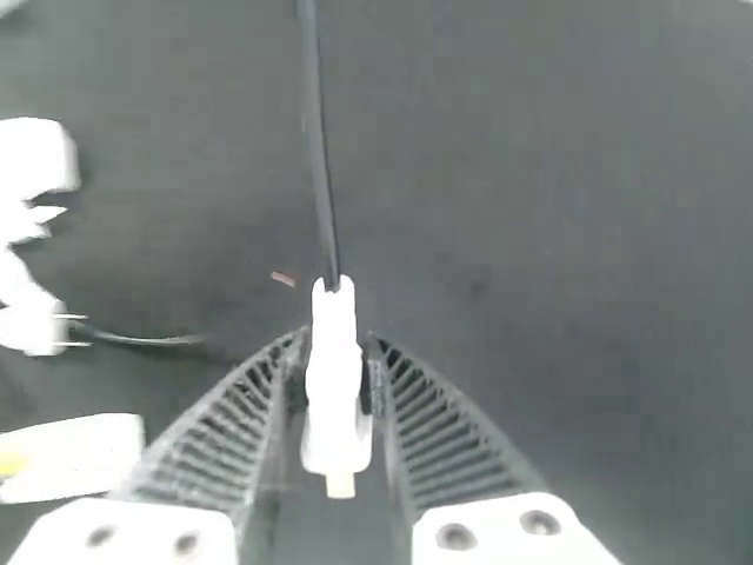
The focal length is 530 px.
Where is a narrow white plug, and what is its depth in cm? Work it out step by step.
Pixel: (332, 354)
Endpoints: (305, 384), (363, 388)
Apparent span = √((363 − 305)² + (388 − 384)²) = 58 px
Actual span ≈ 1.3 cm
Depth = focal length × actual span / apparent span = 530 × 1.3 / 58 = 11.9 cm
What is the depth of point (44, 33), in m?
0.283
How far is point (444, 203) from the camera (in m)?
0.280
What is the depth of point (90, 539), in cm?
7.2
